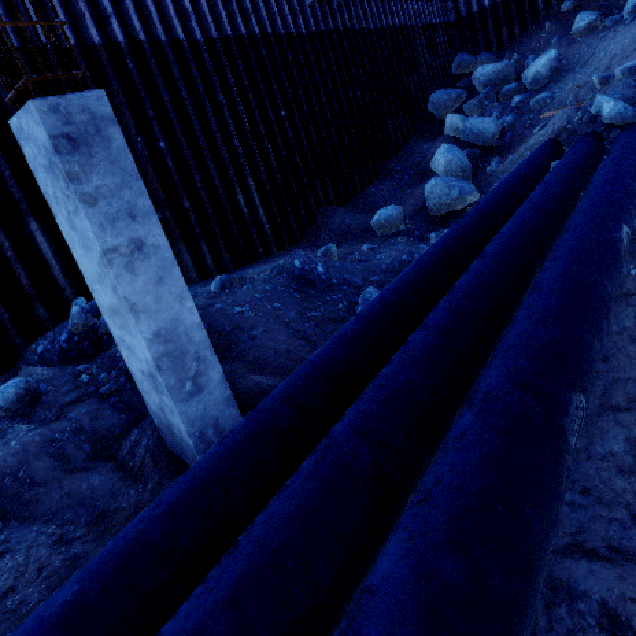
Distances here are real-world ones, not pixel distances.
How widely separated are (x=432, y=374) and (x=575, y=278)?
1.71m

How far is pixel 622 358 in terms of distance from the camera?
223 inches

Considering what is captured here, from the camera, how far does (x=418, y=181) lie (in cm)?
1408

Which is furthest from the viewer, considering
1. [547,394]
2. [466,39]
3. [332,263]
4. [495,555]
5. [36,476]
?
[466,39]

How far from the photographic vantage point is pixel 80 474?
4602mm

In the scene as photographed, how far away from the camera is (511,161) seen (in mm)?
11669

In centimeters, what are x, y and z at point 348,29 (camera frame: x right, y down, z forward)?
(99, -944, 1347)

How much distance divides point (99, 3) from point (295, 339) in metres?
7.40

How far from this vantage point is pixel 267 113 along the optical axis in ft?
35.6

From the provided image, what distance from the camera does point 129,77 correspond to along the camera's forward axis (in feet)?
26.4

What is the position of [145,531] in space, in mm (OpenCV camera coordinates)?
(-1067, 1293, 2790)

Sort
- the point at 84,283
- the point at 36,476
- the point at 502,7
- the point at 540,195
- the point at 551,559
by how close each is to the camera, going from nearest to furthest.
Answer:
the point at 551,559
the point at 36,476
the point at 540,195
the point at 84,283
the point at 502,7

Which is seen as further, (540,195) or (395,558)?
(540,195)

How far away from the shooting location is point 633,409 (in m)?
5.16

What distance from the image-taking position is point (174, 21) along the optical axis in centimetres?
869

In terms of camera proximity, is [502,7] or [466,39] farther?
[466,39]

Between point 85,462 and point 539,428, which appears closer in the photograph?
point 539,428

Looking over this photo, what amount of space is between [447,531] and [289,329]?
4672 millimetres

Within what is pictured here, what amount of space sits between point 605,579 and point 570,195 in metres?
5.28

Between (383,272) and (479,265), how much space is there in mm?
3939

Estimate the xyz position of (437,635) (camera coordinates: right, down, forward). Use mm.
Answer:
(455, 1210, 1863)

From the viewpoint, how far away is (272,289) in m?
7.34

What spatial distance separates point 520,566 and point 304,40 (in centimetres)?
1342
